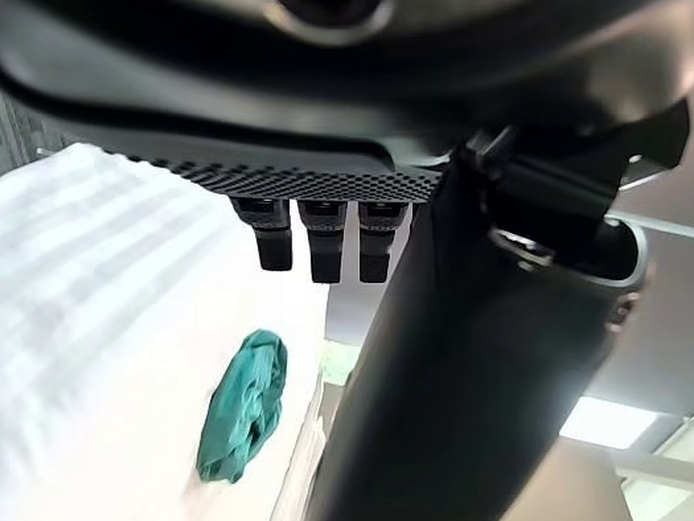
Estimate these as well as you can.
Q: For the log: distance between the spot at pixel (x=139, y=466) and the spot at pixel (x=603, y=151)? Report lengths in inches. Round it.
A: 17 inches
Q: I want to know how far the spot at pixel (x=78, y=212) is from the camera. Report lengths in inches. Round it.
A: 18 inches
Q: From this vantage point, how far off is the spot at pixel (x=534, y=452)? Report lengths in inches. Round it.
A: 3 inches
